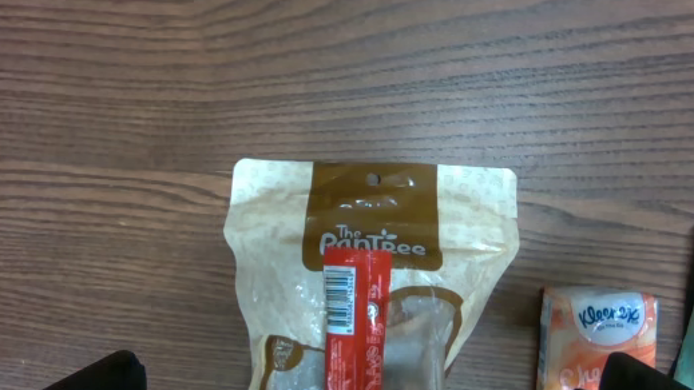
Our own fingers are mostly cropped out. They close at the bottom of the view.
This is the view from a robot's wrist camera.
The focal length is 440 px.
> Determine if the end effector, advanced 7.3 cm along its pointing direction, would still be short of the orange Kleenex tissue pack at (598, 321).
yes
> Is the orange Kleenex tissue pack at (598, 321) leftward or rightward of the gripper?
right
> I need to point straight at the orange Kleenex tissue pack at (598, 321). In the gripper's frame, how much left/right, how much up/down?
11.7 cm right and 6.7 cm down
